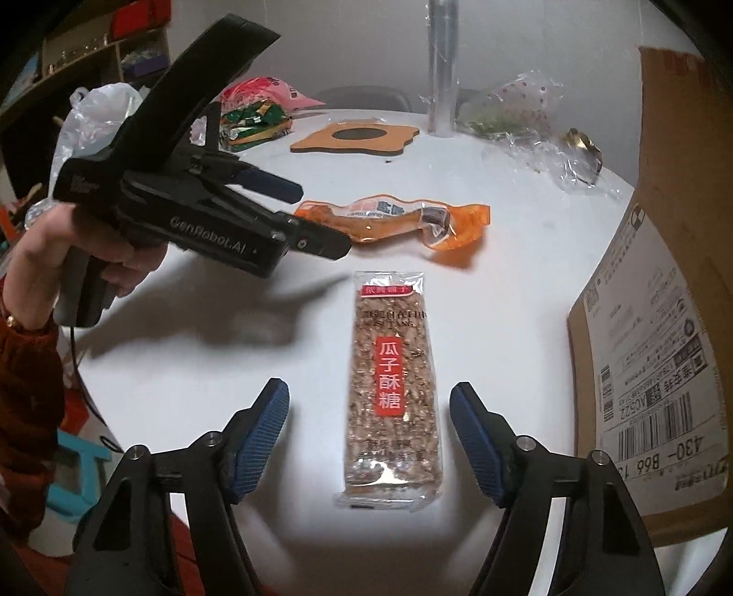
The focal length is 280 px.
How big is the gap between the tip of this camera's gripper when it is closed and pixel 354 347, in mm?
27

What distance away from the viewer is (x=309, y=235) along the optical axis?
14.1cm

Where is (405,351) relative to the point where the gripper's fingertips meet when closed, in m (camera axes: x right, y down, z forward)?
(0.019, -0.015, 0.015)

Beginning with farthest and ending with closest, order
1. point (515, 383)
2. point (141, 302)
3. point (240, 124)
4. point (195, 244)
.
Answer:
point (240, 124)
point (141, 302)
point (515, 383)
point (195, 244)

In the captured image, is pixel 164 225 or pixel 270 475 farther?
pixel 270 475

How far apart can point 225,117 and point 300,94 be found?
0.905 feet

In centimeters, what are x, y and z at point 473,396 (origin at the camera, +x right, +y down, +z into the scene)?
(4.2, 3.4, 10.1)

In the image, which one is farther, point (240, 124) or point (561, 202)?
point (240, 124)

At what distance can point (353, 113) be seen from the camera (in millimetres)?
610

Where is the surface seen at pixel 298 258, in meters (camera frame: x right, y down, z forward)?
(-0.053, -0.040, 0.212)

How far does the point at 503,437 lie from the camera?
7.6 cm

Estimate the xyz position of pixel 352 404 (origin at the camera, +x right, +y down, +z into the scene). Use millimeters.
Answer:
(-6, 44, 128)

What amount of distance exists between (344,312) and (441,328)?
0.060 meters

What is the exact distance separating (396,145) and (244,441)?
16.88 inches

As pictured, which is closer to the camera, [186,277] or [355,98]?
[186,277]

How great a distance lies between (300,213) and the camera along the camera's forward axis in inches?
9.02

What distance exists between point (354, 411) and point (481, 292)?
119mm

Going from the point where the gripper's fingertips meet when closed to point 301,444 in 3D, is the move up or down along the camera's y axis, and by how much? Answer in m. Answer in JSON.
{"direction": "down", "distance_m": 0.029}

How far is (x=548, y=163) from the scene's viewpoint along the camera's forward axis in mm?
344

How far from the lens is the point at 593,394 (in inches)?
4.19

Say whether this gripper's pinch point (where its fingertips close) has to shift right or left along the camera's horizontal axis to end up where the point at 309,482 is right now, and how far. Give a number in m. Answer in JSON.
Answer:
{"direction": "left", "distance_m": 0.028}

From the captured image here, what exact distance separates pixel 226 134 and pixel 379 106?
593 millimetres

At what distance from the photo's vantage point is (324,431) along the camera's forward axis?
0.419 feet

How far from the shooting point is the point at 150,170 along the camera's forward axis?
3.36 inches

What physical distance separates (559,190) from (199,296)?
456 millimetres

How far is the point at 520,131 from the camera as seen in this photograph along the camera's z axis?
1.229 ft

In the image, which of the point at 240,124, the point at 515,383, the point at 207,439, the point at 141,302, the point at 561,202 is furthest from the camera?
the point at 240,124
